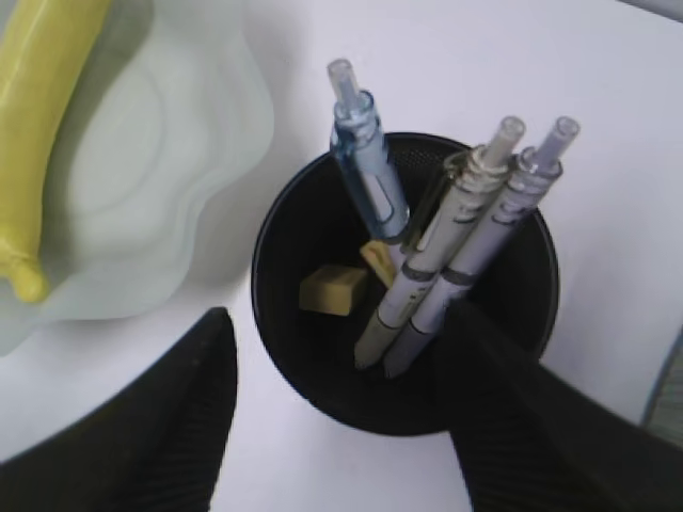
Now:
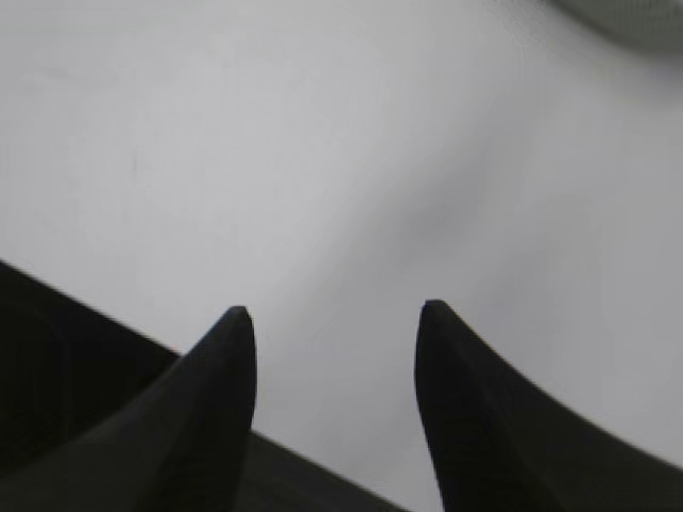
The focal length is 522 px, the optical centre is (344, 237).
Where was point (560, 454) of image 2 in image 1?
on the gripper
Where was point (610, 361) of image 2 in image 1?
out of view
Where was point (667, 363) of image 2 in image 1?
out of view
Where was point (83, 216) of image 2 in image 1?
out of view
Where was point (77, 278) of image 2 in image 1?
out of view
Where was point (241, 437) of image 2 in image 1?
on the gripper
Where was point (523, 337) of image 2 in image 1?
out of view
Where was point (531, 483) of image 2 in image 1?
on the gripper
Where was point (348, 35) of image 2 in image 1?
out of view
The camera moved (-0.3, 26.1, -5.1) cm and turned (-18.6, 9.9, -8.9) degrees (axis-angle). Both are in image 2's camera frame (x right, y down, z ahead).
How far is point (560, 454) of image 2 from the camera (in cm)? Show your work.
In image 1: it moves with the camera, so can't triangulate
Depth ≈ 6.6 cm
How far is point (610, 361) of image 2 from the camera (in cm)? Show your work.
In image 1: out of view, so can't triangulate
Depth ≈ 37.6 cm
